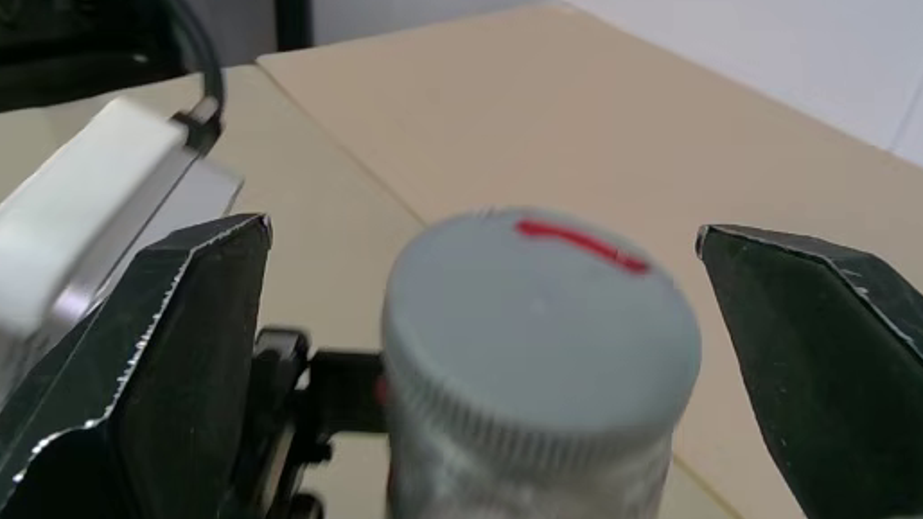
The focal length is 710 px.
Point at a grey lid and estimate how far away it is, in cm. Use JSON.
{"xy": [541, 340], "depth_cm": 9.0}
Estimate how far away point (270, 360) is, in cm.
15.0
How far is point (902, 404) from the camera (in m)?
0.064
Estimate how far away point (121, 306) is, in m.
0.068
